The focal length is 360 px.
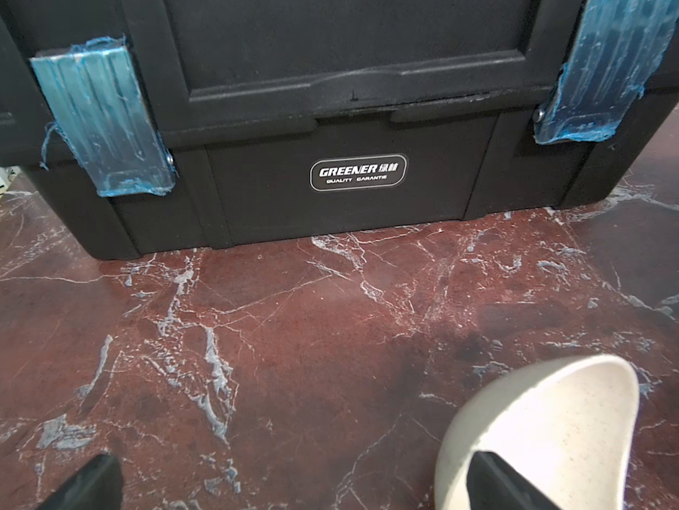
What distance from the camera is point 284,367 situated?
0.202 meters

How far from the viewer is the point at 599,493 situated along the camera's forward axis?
0.497ft

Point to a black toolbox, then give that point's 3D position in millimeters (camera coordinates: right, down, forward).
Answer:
[337,78], at (-2, -82, 183)

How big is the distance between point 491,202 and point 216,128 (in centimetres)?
19.3

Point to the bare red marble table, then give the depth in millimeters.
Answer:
[281, 330], 218 millimeters

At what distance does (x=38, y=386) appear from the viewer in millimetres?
189

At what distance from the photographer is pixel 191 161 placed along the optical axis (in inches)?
7.78

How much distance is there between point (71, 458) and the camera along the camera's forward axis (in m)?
0.165

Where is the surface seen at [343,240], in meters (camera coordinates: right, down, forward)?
(0.001, -0.010, 0.269)

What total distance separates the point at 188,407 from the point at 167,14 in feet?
0.584

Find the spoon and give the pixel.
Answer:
[548, 432]

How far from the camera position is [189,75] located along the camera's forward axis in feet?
0.553

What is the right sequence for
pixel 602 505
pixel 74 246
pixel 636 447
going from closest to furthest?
pixel 602 505, pixel 636 447, pixel 74 246

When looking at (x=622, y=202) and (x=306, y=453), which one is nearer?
(x=306, y=453)

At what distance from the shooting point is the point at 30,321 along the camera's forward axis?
0.217 meters

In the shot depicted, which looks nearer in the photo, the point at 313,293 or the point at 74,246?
the point at 313,293

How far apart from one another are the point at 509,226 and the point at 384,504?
0.198 metres

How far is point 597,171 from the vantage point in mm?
263

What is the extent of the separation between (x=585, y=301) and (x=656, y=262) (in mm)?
62

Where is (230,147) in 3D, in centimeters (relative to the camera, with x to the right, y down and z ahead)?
(-6.2, -5.6, 19.7)
